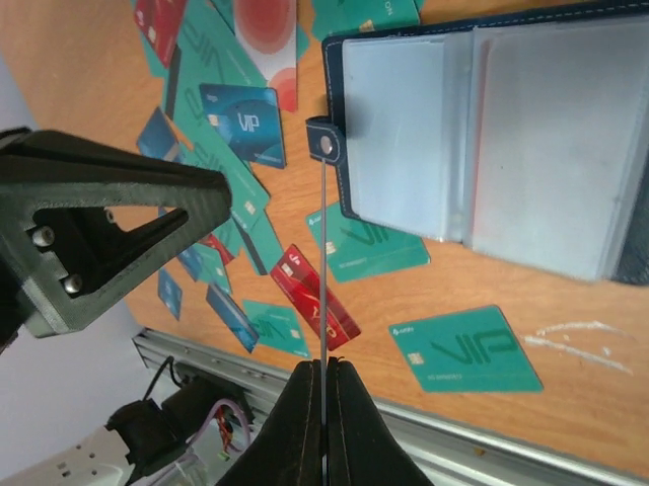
Input: Check whether the distance from the camera to pixel column 273, row 118 exceeds 200 millimetres. Format: JSON
Output: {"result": true}
Input: Check whether the distance from the camera to pixel column 216, row 18 exceeds 500 millimetres. Format: JSON
Output: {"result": false}
Input: Check whether the distance from the camera to pixel column 318, row 124 exceeds 100 millimetres. Format: JSON
Output: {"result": true}
Input: Check whether the distance from the camera to pixel column 549, row 223 exceeds 110 millimetres. Format: JSON
Output: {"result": true}
